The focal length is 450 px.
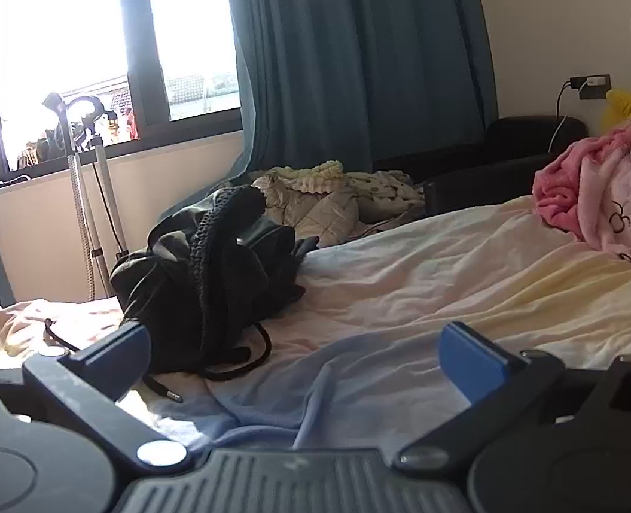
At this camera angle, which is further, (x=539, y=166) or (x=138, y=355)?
(x=539, y=166)

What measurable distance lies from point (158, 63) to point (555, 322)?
187.6 centimetres

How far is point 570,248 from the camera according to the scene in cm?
60.4

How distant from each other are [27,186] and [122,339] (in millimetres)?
1959

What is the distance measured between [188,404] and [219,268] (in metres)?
0.151

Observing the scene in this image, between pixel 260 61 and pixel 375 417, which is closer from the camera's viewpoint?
pixel 375 417

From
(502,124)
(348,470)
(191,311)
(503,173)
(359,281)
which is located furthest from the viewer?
(502,124)

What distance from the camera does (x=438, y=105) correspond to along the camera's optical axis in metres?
1.893

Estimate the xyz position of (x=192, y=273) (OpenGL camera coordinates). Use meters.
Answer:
(-0.139, -0.021, -0.492)

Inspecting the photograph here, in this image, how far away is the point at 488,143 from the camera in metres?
1.915

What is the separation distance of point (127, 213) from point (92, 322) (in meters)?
1.292

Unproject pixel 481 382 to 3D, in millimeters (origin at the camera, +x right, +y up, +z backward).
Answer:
(41, -31, -102)

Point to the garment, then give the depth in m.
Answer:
(208, 284), 0.470 m

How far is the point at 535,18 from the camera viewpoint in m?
1.448

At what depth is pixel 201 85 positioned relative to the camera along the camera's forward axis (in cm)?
184.8

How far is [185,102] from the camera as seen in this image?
186.0cm

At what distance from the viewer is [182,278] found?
19.79 inches

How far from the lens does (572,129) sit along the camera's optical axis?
4.507 ft
